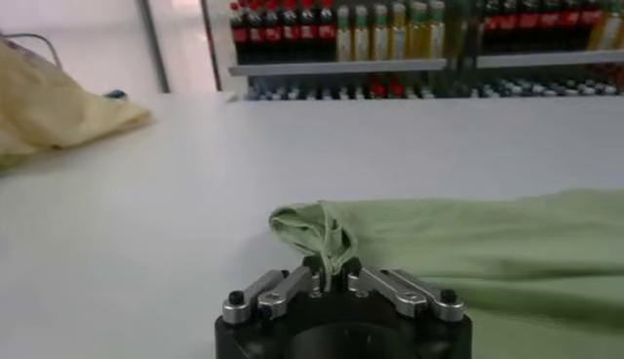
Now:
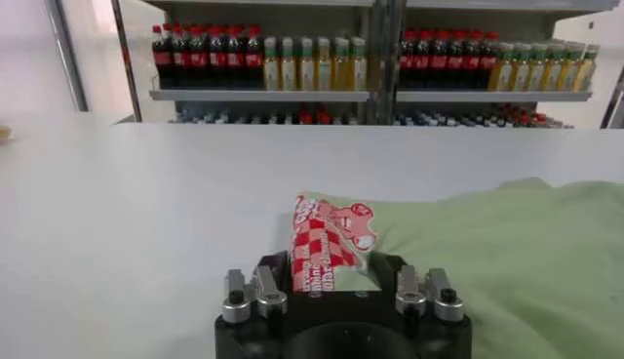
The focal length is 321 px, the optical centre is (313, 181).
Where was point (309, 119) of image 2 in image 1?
[381, 90]
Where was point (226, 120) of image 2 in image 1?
[298, 93]
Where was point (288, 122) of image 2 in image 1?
[358, 95]
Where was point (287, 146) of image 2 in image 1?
[392, 121]
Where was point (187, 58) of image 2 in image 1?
[262, 33]
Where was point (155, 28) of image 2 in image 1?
[232, 5]
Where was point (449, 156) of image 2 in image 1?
[567, 129]
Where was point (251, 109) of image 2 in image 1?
[320, 80]
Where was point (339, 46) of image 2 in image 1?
[416, 11]
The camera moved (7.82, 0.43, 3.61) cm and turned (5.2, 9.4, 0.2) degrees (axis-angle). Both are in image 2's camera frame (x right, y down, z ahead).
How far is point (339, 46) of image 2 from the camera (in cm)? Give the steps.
In image 1: (416, 11)
Lens distortion: small
With the camera's turn undone = (416, 11) rotated by (-5.2, -9.4, -0.2) degrees = (357, 52)
Disparity in x = 357 - 339 = 18 px
Pixels from centre = 357 - 313 = 44 px
Depth = (focal length * move right - pixels from centre * move ahead) / disparity = (321 * 7.82 - 44 * 3.61) / 18 = (2510.22 - 158.84) / 18 = 2351.38 / 18 = 130.6 cm
